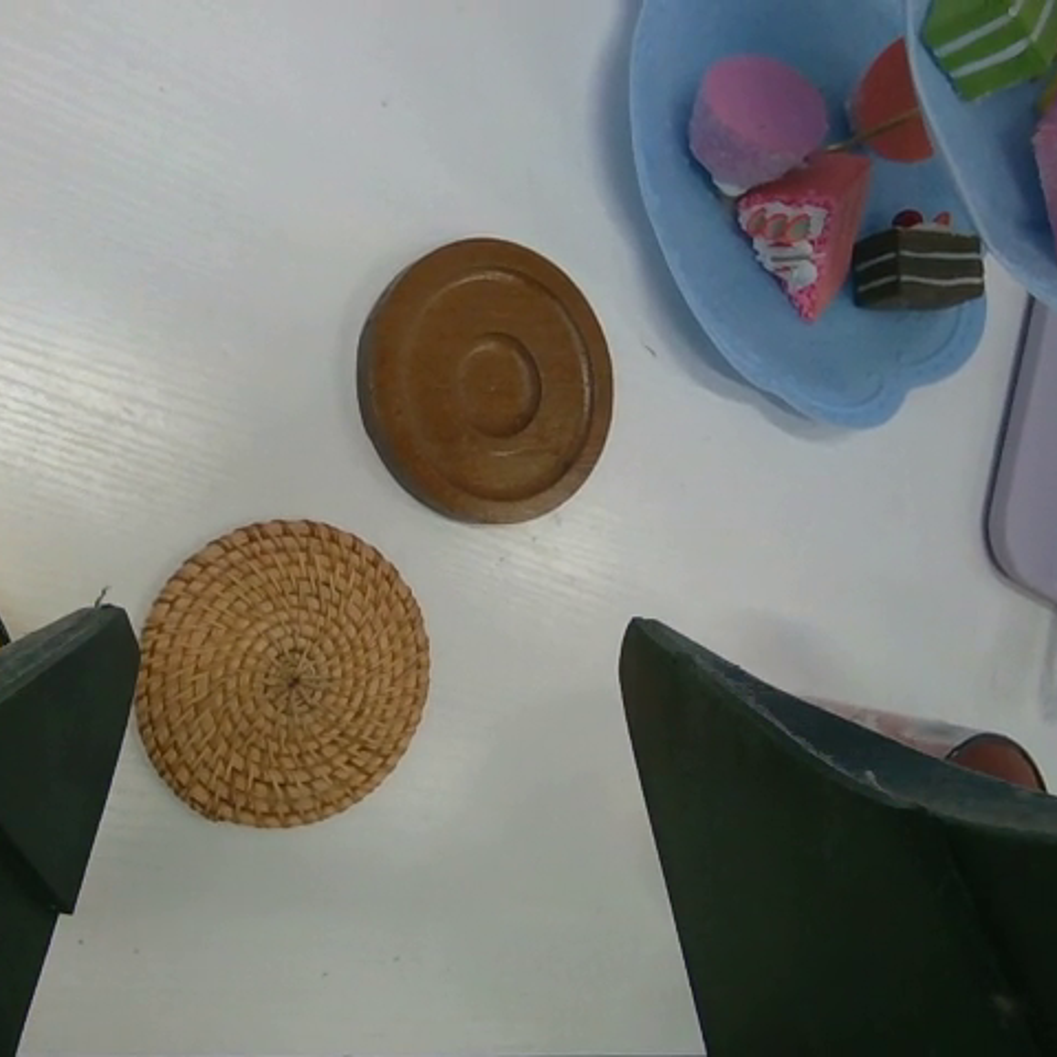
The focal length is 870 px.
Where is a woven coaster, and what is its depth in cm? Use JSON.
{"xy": [285, 666], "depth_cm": 29.8}
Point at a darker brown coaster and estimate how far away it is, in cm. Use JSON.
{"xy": [485, 353], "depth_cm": 33.2}
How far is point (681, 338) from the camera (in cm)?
38.4
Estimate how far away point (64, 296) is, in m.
0.270
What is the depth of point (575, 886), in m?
0.361
